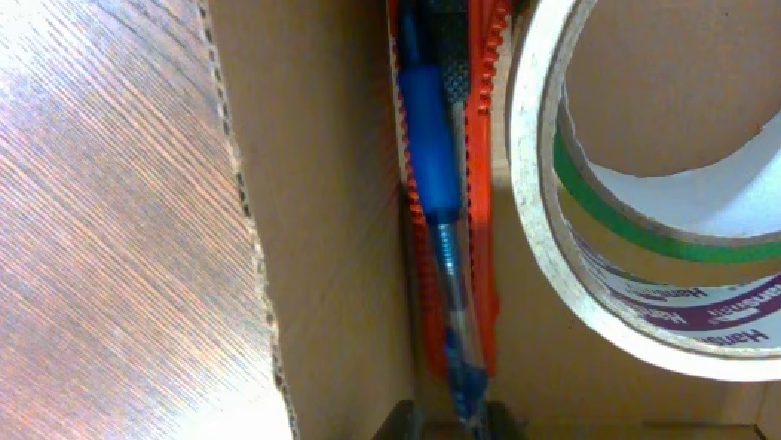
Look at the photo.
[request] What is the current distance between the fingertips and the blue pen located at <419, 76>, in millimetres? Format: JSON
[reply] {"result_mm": 79}
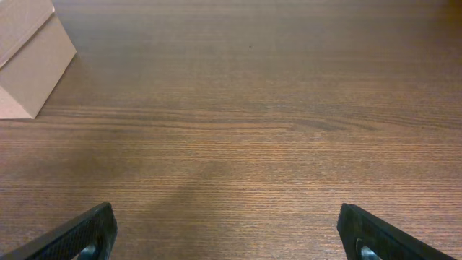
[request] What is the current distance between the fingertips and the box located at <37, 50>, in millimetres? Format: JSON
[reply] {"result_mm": 313}
